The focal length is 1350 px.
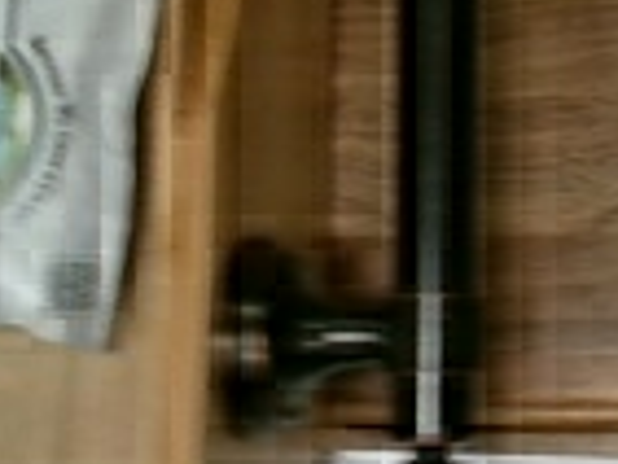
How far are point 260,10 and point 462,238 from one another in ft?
0.272

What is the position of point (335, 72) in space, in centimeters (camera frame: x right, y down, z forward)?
(0.8, -4.9, 41.6)

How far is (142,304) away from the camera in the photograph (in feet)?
1.355

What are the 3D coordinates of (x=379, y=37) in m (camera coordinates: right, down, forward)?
(0.021, -0.060, 0.413)

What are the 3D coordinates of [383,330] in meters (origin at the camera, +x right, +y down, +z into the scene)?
(0.018, 0.024, 0.333)

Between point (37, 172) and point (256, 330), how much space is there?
4.12 inches

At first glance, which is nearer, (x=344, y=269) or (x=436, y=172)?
(x=436, y=172)

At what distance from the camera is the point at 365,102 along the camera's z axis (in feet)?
1.354

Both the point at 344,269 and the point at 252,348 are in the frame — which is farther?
the point at 344,269

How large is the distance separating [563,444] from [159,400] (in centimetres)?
12.4

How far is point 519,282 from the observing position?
0.392 metres

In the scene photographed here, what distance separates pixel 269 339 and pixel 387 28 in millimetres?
126

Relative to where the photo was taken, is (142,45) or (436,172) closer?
(436,172)

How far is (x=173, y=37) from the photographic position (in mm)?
331

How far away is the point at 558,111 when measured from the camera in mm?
394

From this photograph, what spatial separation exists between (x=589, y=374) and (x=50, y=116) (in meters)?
0.171

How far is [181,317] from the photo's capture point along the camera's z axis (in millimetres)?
321

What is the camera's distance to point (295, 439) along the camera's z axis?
0.379 meters

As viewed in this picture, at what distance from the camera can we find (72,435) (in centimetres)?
41.8

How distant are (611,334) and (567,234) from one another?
1.26 inches

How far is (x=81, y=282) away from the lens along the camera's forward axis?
0.402 meters
